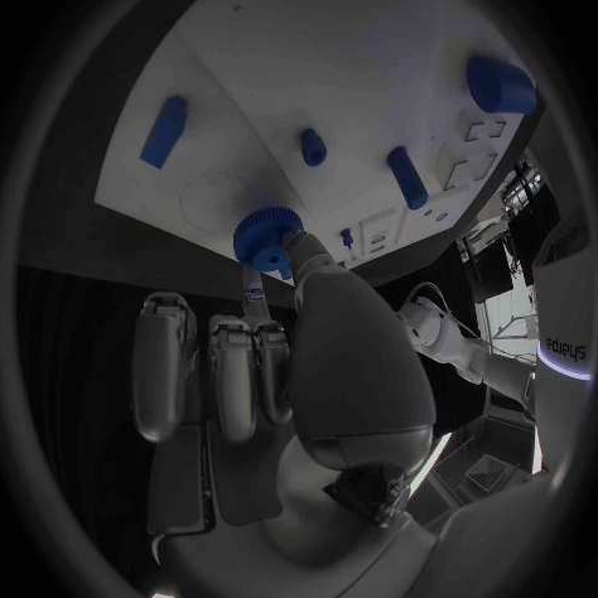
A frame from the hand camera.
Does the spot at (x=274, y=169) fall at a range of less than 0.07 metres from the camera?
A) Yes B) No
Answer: B
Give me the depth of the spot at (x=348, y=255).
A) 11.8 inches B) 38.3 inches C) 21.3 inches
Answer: A
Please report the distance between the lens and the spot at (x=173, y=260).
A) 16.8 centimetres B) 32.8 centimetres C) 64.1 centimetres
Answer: A
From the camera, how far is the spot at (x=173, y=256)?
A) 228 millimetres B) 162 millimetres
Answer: B
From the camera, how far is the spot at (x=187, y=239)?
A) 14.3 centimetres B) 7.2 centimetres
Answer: A
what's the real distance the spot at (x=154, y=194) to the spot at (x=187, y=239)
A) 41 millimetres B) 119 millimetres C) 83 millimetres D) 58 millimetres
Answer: D
